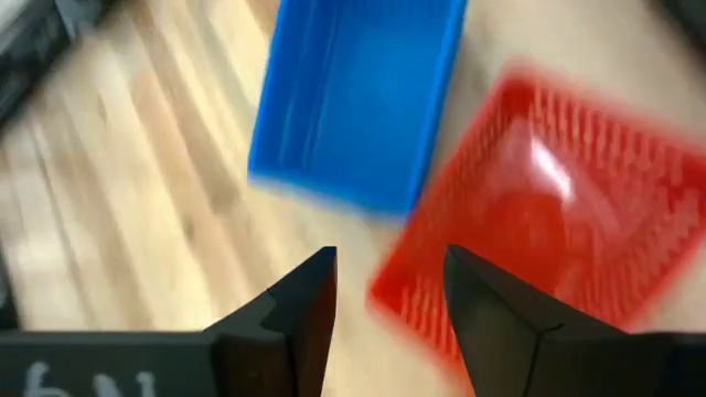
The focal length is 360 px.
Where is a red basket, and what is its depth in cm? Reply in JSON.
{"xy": [542, 221], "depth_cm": 24.0}
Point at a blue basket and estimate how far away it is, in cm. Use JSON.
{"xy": [359, 99], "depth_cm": 28.7}
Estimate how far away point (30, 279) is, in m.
0.504
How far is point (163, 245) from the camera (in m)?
0.410
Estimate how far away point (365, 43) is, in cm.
28.7
